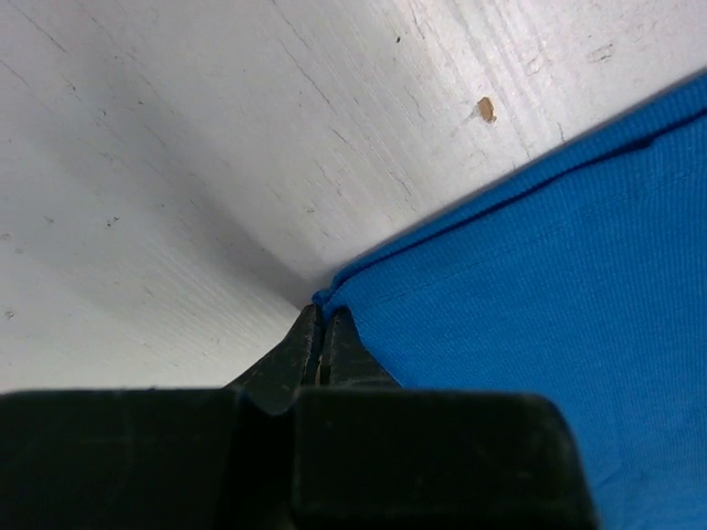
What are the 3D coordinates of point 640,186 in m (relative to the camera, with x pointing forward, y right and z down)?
(0.123, 0.085, -0.024)

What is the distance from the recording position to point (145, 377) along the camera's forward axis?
0.17 meters

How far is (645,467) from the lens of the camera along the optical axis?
23.2cm

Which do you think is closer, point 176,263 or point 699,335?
point 176,263

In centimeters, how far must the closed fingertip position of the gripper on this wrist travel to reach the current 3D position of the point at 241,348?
3.9

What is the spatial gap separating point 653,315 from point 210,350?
0.17 metres

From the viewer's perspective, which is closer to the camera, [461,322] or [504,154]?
[504,154]

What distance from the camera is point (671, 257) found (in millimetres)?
141

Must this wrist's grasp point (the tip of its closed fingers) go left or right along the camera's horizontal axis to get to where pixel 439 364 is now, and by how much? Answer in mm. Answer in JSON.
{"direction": "right", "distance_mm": 43}

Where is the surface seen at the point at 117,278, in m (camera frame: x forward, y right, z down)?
(0.140, -0.074, 0.003)

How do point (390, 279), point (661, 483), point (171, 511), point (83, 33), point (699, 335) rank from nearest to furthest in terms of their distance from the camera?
point (171, 511)
point (83, 33)
point (390, 279)
point (699, 335)
point (661, 483)

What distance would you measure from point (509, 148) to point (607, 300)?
7.4 cm

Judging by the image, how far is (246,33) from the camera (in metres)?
0.10

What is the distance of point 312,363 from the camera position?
0.10 meters

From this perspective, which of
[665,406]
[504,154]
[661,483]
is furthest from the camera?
[661,483]

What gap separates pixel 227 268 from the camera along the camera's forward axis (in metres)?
0.14

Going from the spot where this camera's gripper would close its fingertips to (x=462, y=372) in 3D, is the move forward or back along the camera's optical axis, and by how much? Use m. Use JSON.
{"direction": "forward", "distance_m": 0.027}

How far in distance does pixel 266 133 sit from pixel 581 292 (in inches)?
4.62

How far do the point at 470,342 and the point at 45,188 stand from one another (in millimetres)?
147

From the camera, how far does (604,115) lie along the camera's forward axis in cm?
11.3

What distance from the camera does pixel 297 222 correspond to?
0.426 ft

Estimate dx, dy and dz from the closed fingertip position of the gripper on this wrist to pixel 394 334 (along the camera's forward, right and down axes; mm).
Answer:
(10, 24, 7)

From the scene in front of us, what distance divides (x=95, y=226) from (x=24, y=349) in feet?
0.23

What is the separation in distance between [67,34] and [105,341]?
0.340 feet

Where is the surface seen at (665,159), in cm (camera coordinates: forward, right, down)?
(11.8, 8.8, -3.0)

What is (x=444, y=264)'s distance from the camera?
14.0 centimetres

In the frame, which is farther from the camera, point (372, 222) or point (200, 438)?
point (372, 222)
